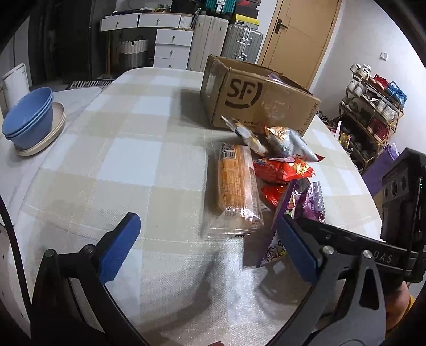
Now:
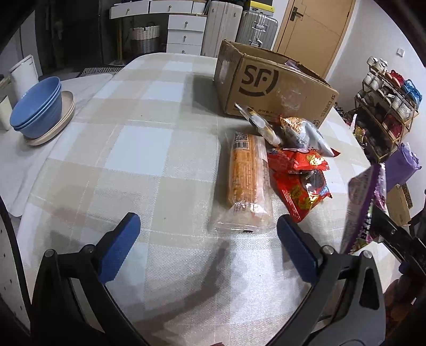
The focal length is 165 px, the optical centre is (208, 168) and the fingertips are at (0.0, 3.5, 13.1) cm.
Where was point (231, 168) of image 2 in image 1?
[219, 177]
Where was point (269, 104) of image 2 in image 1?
[254, 115]
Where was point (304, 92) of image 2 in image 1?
[288, 102]
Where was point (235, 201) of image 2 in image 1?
[226, 206]
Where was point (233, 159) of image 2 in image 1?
[221, 167]
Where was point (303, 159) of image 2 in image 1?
[290, 169]
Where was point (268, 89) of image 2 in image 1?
[253, 101]
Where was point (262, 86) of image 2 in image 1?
[247, 98]
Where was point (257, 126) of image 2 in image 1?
[242, 137]
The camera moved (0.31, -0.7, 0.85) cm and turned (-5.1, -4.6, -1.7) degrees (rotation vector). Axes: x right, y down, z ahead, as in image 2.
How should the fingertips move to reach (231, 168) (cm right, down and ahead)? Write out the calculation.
In image 1: (219, 177)
Lens distortion: small
With the camera's turn undone = (219, 177) rotated by (5.1, 4.6, 1.7) degrees = (232, 163)
Parallax in y = 163 − 168 = -5 px, too small to triangulate
Depth by eye ≈ 18.2 cm
Right of the camera = (x − centre x) × depth / focal length = (231 − 208) × 18.2 / 165 = 2.5 cm
Down from the camera = (y − centre y) × depth / focal length = (168 − 168) × 18.2 / 165 = 0.0 cm
Offset = (right, down, depth) − fingertips = (2.5, 0.0, 18.2) − (0.0, 3.5, 13.1) = (2.5, -3.5, 5.1) cm
Between the fingers? no
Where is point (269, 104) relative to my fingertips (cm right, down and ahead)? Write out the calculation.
In image 1: (254, 115)
Lens distortion: too large to triangulate
Depth by eye ≈ 25.5 cm
Right of the camera ≈ 10.5 cm
Down from the camera ≈ -11.0 cm
Offset = (right, down, depth) − fingertips = (10.5, -11.0, 25.5) − (0.0, 3.5, 13.1) = (10.5, -14.5, 12.4) cm
Between the fingers? no
